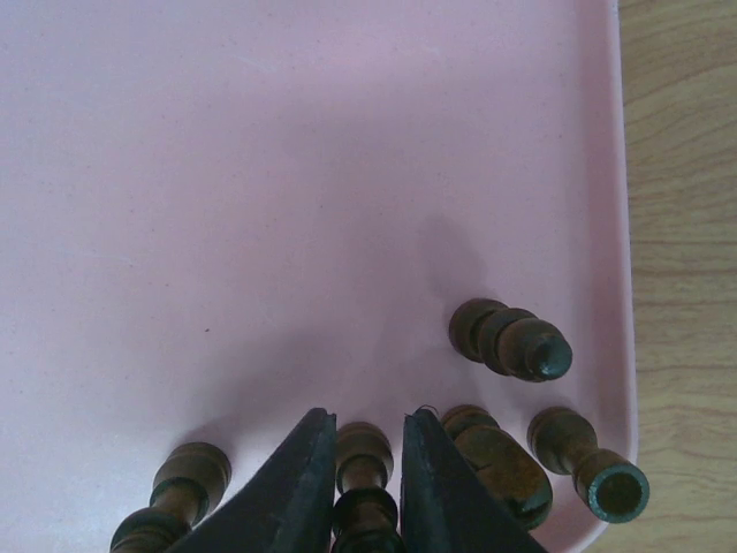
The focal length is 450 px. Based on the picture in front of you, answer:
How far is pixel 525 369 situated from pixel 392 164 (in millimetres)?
63

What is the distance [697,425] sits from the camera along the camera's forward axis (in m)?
0.131

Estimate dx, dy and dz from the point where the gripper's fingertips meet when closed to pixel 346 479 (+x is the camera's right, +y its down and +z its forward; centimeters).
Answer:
(-0.6, 0.9, 0.0)

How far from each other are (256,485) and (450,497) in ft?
0.086

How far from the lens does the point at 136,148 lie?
11.4 cm

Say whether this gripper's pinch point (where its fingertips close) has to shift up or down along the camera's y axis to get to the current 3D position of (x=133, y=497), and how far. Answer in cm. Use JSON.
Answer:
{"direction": "down", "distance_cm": 2.5}

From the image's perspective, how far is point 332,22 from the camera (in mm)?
116

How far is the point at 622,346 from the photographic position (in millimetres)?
115

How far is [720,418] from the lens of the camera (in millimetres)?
132

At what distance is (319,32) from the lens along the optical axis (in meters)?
0.116

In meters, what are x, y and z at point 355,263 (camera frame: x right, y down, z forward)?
(-0.004, -0.003, 0.119)

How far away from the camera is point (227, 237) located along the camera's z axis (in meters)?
0.117

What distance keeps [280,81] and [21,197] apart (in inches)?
2.83

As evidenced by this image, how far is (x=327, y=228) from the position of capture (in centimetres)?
11.8

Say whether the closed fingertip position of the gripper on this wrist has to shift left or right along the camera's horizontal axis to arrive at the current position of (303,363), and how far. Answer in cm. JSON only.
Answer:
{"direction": "left", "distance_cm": 1.8}

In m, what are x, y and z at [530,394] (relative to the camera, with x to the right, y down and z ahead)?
(0.045, 0.033, 0.124)

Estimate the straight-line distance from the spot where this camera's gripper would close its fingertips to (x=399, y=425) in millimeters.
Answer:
29

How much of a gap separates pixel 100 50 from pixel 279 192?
5.7cm

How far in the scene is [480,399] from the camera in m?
0.123

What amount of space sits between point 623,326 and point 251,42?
12.0 cm

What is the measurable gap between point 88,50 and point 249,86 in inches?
1.61

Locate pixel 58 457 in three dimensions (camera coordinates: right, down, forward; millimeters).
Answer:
(-81, 47, 116)
